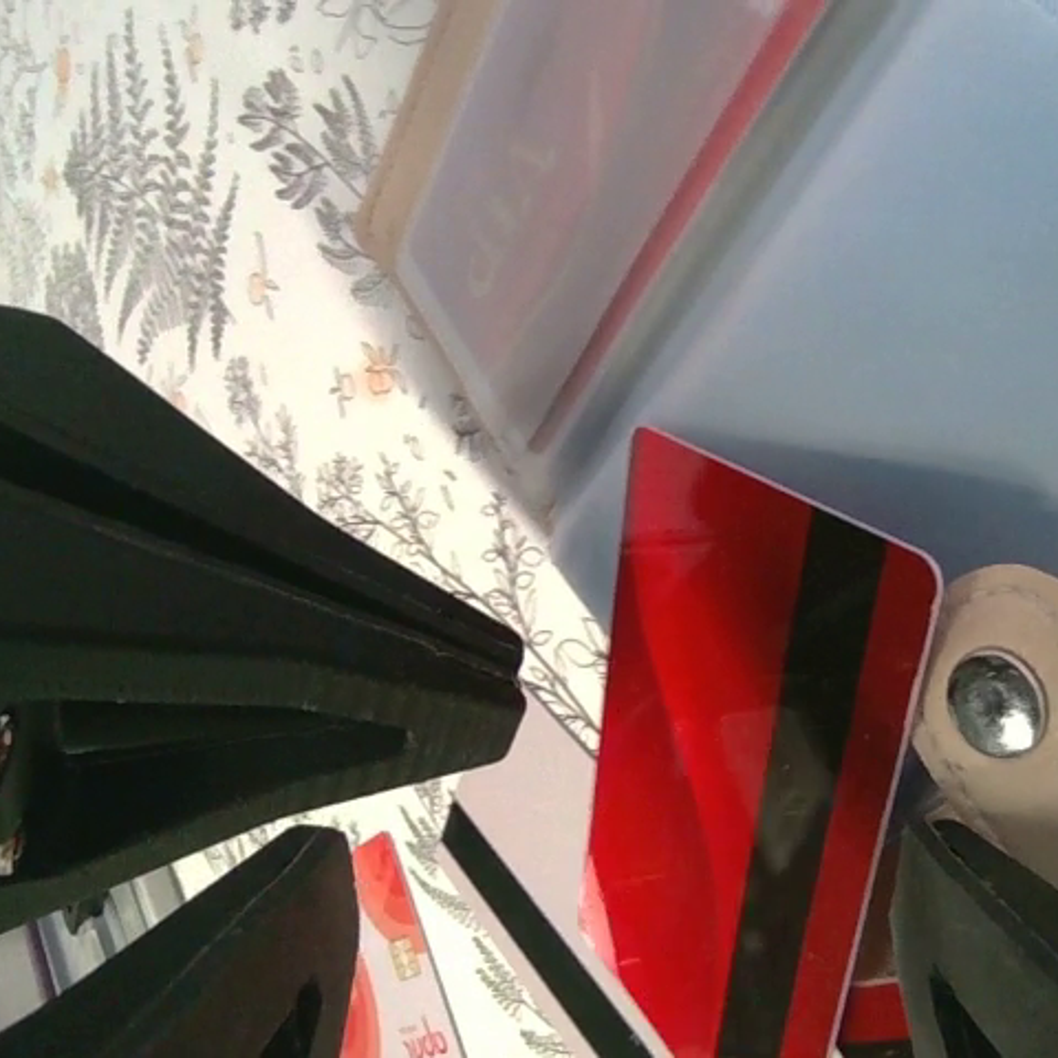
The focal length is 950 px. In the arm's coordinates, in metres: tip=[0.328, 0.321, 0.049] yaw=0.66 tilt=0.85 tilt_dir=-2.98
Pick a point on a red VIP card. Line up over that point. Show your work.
Red VIP card: at (772, 605)
Spot straight below the gripper: (758, 822)
Error right in the picture ≈ 0.002 m
Error up in the picture ≈ 0.026 m
Picture right, in the arm's axes = (cos(yaw), sin(yaw)) = (cos(0.66), sin(0.66)) = (0.790, 0.613)
Picture up, in the arm's axes = (-sin(yaw), cos(yaw)) = (-0.613, 0.790)
Move = error right * picture right + error up * picture up = 0.002 * (0.790, 0.613) + 0.026 * (-0.613, 0.790) = (-0.014, 0.022) m
Target = tip + move = (0.328, 0.321) + (-0.014, 0.022) = (0.314, 0.343) m
Distance to move = sqrt((-0.014)^2 + 0.022^2) = 0.026 m
Lined up already (within 0.02 m)? 0.026 >= 0.02, so no
